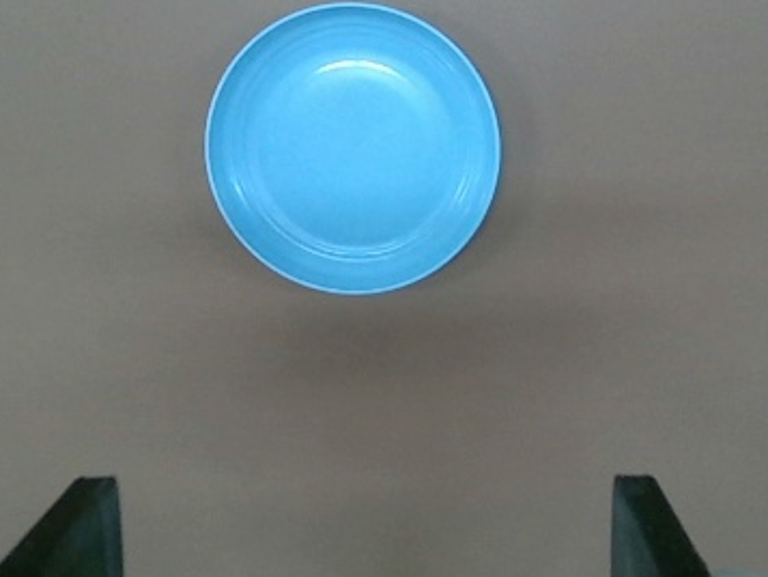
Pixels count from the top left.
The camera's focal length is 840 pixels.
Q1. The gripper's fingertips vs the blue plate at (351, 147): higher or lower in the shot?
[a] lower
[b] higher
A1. [a]

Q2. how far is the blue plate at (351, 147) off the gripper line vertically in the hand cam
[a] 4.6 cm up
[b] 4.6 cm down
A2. [a]

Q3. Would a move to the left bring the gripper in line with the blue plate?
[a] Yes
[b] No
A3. [a]

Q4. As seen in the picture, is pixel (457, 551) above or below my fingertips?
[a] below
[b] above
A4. [a]

